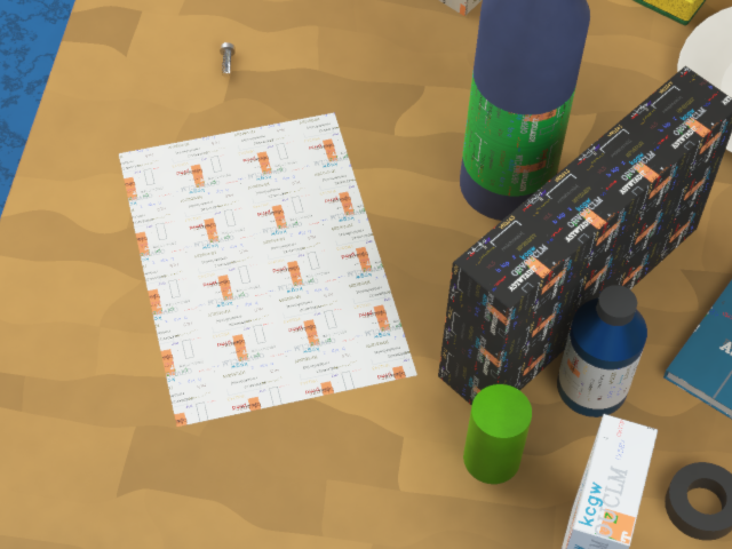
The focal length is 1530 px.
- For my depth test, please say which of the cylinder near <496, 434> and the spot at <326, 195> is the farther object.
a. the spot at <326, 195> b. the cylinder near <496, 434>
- a.
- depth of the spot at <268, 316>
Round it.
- 4 feet
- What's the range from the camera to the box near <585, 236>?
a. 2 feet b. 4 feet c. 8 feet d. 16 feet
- b.
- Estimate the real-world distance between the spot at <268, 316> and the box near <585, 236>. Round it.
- 1 foot
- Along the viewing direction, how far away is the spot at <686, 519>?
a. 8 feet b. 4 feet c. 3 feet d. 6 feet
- b.
